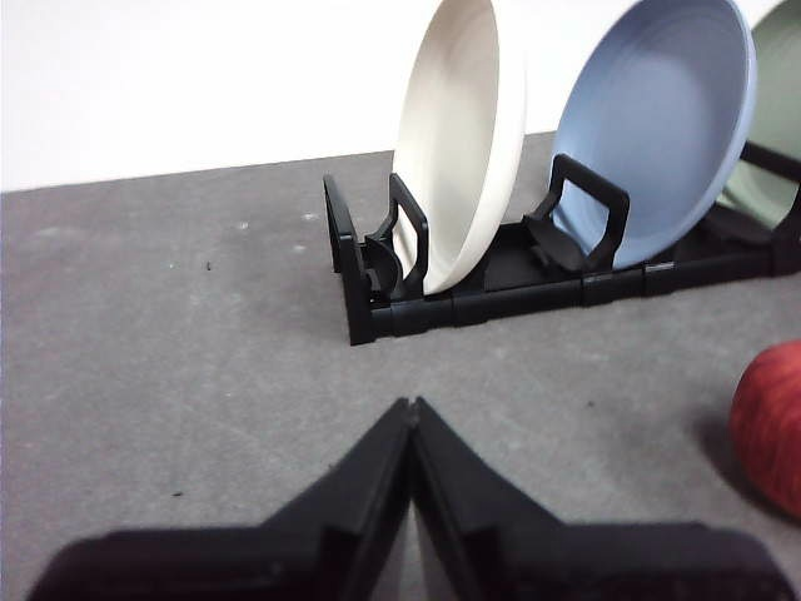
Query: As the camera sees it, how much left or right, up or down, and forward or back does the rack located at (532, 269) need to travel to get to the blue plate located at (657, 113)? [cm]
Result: 8.5 centimeters to the right / 11.3 centimeters up / 2.6 centimeters back
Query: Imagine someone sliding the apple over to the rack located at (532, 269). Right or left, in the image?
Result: Left
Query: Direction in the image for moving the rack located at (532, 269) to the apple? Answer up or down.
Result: Down
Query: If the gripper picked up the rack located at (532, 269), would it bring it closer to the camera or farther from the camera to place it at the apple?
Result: Closer
